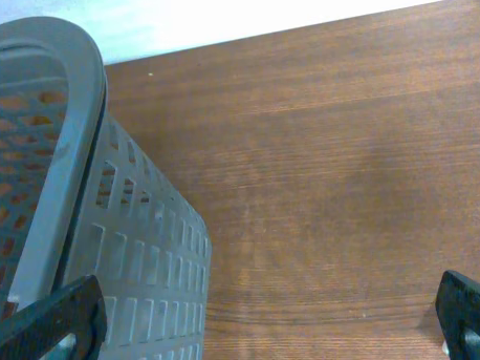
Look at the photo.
how far do the fingers have to go forward to get to the grey basket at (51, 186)
Answer:
55 mm.
The grey basket right of the gripper?
Answer:
No.
